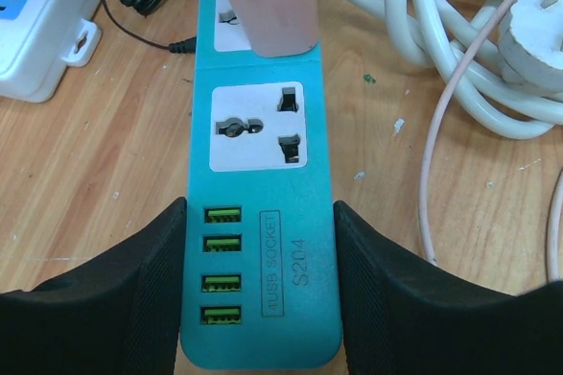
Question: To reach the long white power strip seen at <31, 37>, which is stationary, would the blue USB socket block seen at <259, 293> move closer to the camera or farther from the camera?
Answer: Farther.

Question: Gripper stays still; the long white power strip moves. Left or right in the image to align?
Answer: Right.

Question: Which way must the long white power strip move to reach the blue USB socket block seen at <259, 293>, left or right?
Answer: Right.

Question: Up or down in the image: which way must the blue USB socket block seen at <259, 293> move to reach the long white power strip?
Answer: Up.

